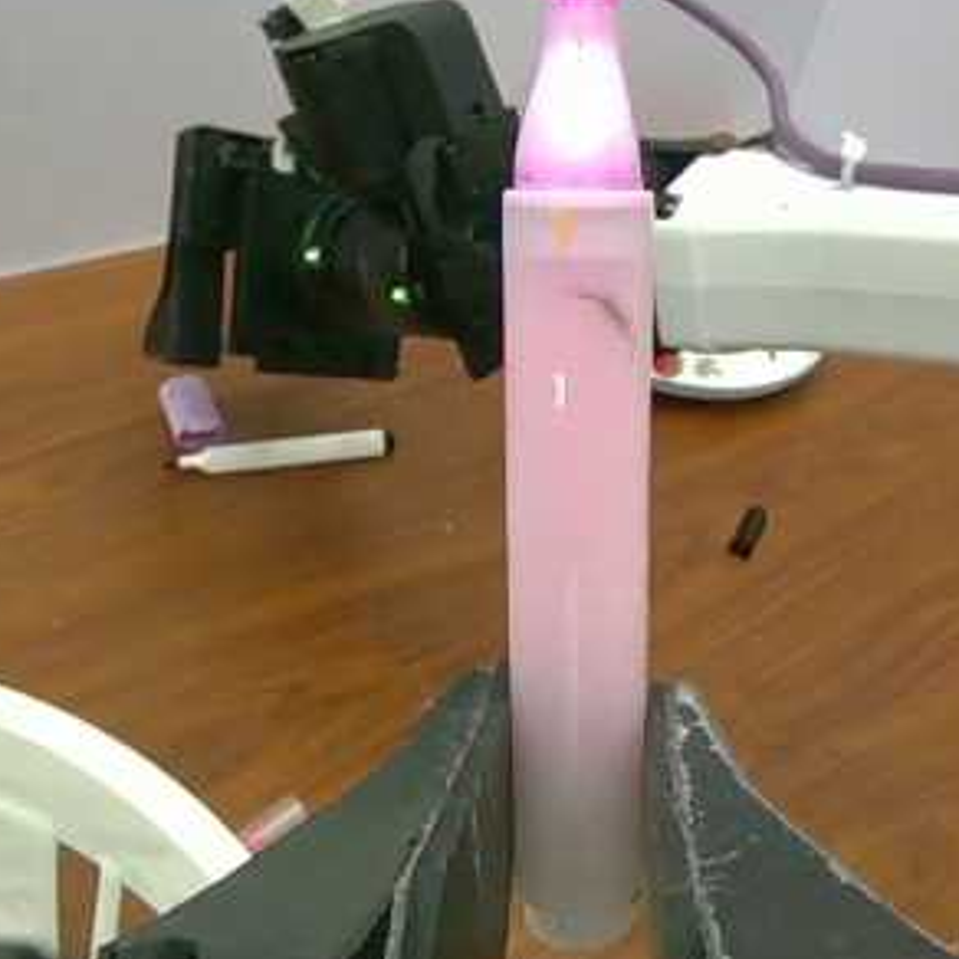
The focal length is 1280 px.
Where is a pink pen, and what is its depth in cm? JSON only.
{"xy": [576, 244], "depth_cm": 11.8}
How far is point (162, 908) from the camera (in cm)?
31.4
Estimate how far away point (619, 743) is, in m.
0.131
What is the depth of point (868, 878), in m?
0.534
